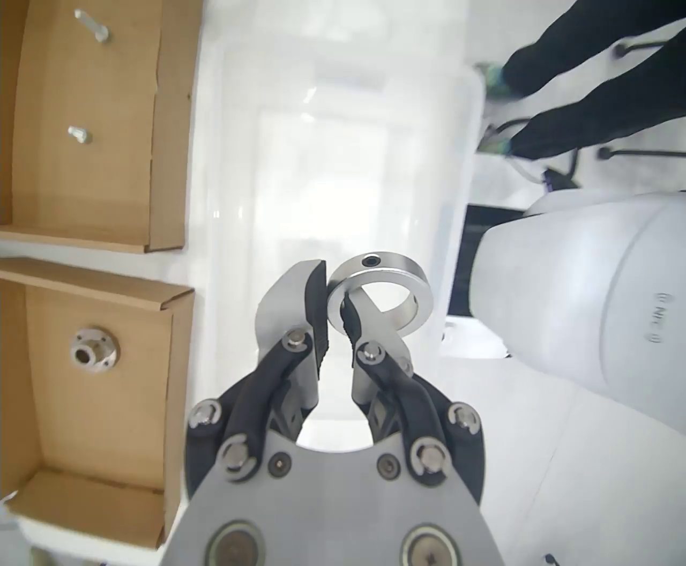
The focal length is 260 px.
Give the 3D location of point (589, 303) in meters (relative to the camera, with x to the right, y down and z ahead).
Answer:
(0.222, 0.014, 0.210)

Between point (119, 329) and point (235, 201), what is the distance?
0.202m

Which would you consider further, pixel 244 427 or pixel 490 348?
pixel 490 348

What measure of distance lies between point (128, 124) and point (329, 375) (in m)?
0.356

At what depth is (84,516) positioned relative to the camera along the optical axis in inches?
11.06

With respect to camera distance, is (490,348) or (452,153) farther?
(490,348)

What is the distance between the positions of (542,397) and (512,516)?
88.1 cm

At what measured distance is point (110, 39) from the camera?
230 millimetres

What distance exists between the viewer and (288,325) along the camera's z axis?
0.304ft

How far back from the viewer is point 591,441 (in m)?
1.325

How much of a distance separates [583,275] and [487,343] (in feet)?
2.254

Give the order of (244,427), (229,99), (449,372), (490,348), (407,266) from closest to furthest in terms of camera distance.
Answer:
(244,427)
(407,266)
(229,99)
(490,348)
(449,372)

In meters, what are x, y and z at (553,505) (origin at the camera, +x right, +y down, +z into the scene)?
(1.397, 1.395, 1.459)

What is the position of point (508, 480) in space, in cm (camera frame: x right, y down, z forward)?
(95.2, 106.2, 131.8)

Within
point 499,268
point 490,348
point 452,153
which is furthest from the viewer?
point 490,348

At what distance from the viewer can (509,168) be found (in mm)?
972

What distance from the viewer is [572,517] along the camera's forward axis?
153.1 cm

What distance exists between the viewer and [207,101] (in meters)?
0.254

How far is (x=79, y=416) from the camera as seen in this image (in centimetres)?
30.6

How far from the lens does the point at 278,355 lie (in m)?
0.082

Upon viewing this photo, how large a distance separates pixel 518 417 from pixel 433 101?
1.495 meters

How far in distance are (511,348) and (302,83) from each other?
0.399 metres

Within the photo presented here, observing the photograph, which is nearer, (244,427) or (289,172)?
(244,427)
